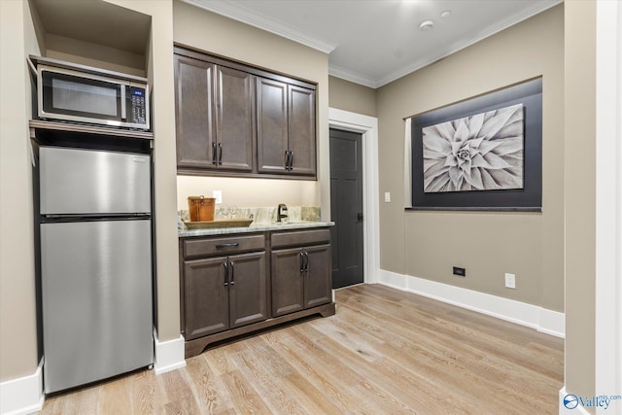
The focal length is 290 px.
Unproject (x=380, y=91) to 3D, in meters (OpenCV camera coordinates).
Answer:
(0.98, -1.64, 4.08)

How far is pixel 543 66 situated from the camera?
8.30ft

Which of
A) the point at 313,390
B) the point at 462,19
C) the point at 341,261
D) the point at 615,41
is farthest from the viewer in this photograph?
the point at 341,261

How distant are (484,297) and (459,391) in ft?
5.12

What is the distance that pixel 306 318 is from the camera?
289 cm

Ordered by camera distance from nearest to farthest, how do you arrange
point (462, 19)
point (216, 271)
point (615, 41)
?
point (615, 41)
point (216, 271)
point (462, 19)

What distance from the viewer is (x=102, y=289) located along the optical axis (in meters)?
1.85

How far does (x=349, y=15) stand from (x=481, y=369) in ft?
10.0

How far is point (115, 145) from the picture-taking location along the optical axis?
216 centimetres

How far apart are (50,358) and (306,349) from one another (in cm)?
164

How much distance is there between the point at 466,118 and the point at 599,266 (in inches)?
91.4

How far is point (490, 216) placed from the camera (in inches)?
117

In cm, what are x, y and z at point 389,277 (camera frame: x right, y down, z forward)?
(109, 97, 400)

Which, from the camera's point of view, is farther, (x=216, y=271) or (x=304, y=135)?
(x=304, y=135)

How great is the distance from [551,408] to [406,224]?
2.37m

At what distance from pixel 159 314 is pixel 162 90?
1.58 metres

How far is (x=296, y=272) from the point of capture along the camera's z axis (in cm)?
273

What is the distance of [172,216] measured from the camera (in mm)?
2090

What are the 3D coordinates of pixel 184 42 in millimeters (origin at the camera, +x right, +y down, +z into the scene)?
(-1023, -1332, 2324)

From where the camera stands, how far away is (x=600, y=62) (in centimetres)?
121

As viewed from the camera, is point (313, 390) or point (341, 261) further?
point (341, 261)

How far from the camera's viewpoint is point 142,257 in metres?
1.97

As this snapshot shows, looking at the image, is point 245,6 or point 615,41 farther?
point 245,6
